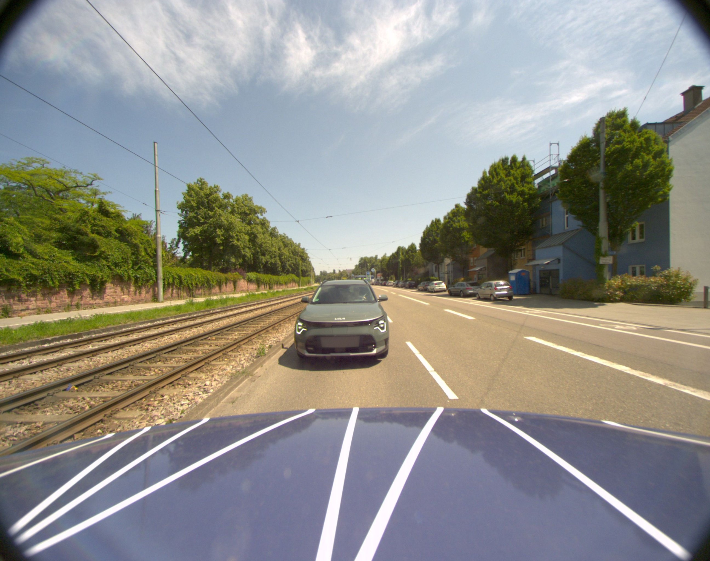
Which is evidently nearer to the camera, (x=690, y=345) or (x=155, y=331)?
(x=690, y=345)

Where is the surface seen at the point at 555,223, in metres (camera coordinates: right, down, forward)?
(16.98, -5.07, 21.32)

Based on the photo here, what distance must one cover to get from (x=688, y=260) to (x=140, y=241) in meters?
34.0

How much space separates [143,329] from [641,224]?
90.0ft

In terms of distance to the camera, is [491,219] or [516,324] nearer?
[516,324]

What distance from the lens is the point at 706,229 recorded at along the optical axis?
46.9 feet

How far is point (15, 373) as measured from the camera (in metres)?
5.18

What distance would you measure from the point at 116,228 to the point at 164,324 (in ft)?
32.6

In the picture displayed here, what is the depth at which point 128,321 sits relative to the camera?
9705 mm

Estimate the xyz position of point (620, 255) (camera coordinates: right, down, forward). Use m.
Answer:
(18.06, -1.92, 17.06)

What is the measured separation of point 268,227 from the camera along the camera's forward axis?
161 feet

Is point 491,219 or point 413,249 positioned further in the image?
point 413,249

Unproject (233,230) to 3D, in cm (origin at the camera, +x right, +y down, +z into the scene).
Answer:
(-1611, -688, 3268)

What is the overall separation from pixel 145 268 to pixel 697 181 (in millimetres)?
34976

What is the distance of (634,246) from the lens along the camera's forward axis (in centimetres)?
1616

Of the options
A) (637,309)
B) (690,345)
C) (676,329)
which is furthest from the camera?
(637,309)

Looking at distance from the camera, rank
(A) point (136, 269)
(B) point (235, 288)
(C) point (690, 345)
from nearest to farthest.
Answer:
(C) point (690, 345) → (A) point (136, 269) → (B) point (235, 288)

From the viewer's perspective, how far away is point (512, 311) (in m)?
12.9

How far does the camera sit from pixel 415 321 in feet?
32.0

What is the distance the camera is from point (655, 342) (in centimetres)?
631

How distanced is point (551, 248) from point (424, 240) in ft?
89.3

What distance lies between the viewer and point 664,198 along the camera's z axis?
42.7 ft

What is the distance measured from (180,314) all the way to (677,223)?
1082 inches
